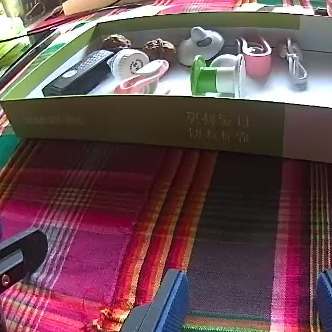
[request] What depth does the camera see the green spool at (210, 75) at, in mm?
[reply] roughly 196 mm
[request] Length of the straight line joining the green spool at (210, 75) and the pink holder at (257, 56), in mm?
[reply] roughly 52 mm
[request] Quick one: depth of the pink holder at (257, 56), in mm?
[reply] roughly 222 mm
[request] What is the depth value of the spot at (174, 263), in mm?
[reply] roughly 136 mm
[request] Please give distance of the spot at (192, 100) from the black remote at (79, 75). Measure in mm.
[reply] roughly 127 mm
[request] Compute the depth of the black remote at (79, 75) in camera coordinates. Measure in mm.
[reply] roughly 246 mm
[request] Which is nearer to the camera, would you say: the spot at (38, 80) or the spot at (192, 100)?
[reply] the spot at (192, 100)
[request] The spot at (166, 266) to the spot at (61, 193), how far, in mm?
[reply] roughly 85 mm
